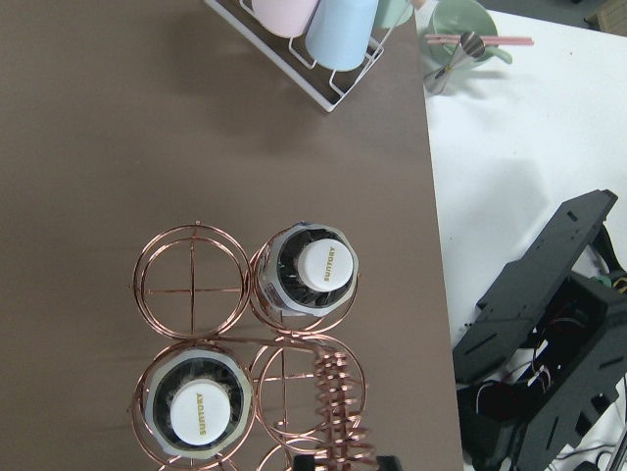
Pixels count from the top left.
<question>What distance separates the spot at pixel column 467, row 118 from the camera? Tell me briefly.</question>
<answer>The spot at pixel column 467, row 118 is at a depth of 822 millimeters.</answer>
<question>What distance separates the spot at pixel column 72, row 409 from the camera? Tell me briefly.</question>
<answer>The spot at pixel column 72, row 409 is at a depth of 461 millimeters.</answer>
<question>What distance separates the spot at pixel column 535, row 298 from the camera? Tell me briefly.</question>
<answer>The spot at pixel column 535, row 298 is at a depth of 605 millimeters.</answer>
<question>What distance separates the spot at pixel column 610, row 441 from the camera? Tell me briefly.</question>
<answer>The spot at pixel column 610, row 441 is at a depth of 741 millimeters.</answer>
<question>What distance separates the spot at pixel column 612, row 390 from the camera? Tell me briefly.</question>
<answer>The spot at pixel column 612, row 390 is at a depth of 623 millimeters.</answer>
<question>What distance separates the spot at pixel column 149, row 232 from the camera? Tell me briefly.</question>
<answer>The spot at pixel column 149, row 232 is at a depth of 522 millimeters.</answer>
